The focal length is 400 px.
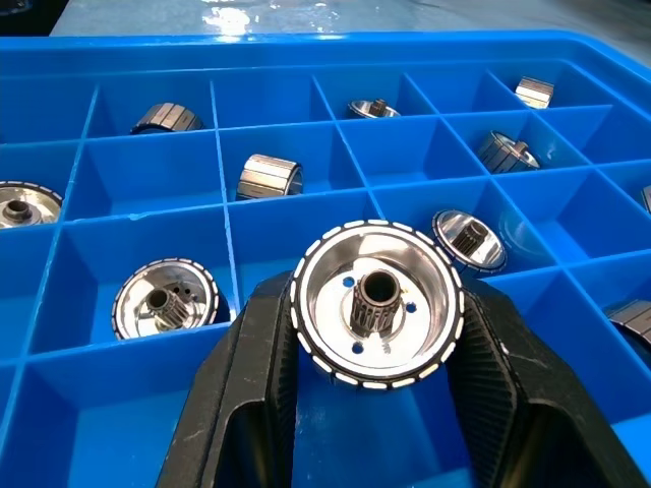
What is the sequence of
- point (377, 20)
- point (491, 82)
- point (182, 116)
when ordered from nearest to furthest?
1. point (182, 116)
2. point (491, 82)
3. point (377, 20)

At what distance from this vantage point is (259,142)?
187mm

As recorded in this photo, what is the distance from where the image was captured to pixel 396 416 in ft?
0.426

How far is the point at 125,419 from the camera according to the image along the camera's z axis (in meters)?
0.126

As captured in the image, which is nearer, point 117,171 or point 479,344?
point 479,344

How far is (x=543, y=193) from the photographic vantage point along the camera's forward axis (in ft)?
0.621

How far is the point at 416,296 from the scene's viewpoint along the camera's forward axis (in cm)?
8.7

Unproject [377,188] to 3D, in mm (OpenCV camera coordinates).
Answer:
(24, -23, 163)

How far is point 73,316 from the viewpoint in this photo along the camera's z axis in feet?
0.444

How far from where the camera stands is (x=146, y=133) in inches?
7.30

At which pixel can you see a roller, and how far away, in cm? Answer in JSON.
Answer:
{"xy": [377, 304], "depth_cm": 7.5}

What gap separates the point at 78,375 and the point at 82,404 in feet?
0.055

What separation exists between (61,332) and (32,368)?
0.071 feet

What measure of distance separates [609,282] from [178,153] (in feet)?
0.613

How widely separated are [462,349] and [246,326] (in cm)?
4.3

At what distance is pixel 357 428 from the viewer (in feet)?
0.415

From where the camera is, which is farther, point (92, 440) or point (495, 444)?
point (92, 440)

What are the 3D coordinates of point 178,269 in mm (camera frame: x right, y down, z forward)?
(-49, 9, 139)
